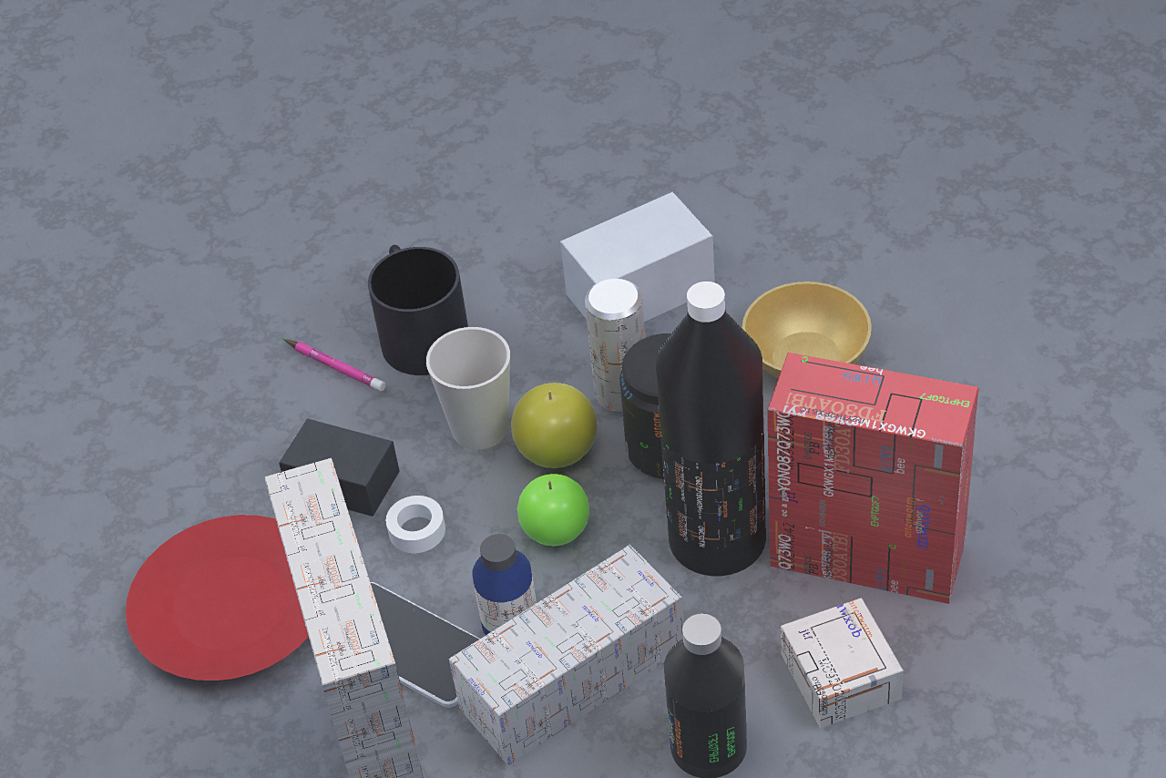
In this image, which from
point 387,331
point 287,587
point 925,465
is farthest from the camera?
point 387,331

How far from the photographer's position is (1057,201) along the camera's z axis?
2170 millimetres

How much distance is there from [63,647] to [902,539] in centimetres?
74.7

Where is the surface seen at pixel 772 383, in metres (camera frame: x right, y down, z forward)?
(0.183, -0.005, 2.031)

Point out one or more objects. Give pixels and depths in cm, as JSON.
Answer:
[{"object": "box", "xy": [841, 662], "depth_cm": 175.6}]

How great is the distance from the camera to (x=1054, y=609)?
1829mm

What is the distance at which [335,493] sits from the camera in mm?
1579

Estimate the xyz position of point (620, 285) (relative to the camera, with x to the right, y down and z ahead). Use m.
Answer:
(0.035, -0.095, 1.947)

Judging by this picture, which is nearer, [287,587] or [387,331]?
[287,587]

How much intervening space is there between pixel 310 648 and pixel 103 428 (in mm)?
355

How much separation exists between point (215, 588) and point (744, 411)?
0.523 meters

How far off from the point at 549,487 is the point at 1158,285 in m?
0.655

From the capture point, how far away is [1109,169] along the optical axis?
2196mm

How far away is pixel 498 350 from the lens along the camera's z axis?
6.474 feet

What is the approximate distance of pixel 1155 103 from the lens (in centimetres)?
226.1

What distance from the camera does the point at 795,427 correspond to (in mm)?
1733

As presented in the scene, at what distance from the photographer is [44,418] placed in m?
2.074

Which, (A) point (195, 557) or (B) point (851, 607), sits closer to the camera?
(B) point (851, 607)
